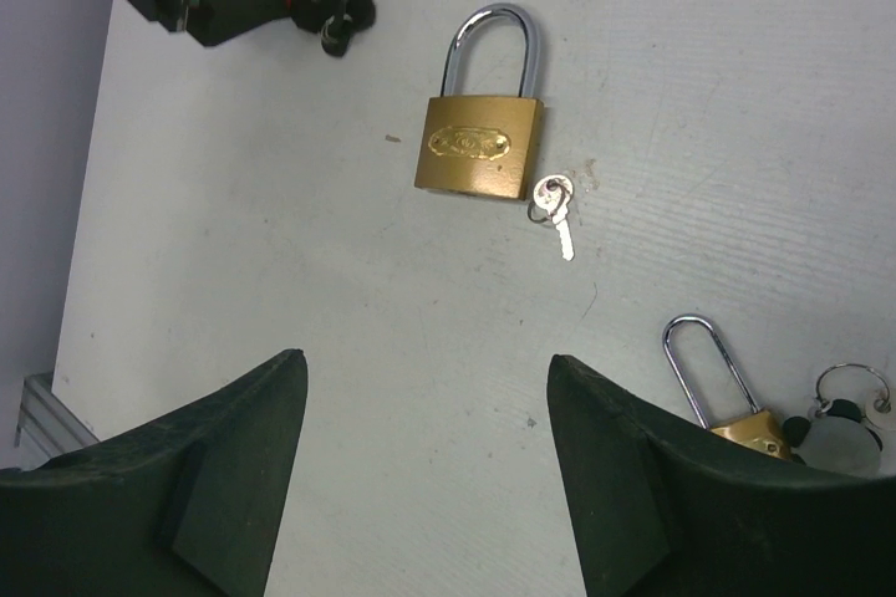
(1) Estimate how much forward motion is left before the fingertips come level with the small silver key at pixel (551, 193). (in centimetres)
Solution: approximately 13.3 centimetres
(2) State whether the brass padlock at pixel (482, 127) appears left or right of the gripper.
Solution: right
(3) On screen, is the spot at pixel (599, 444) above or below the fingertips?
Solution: below
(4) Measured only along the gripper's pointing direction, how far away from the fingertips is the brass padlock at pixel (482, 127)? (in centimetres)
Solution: approximately 16.3 centimetres
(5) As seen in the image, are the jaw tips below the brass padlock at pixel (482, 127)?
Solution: yes
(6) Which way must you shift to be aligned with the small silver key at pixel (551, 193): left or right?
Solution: right
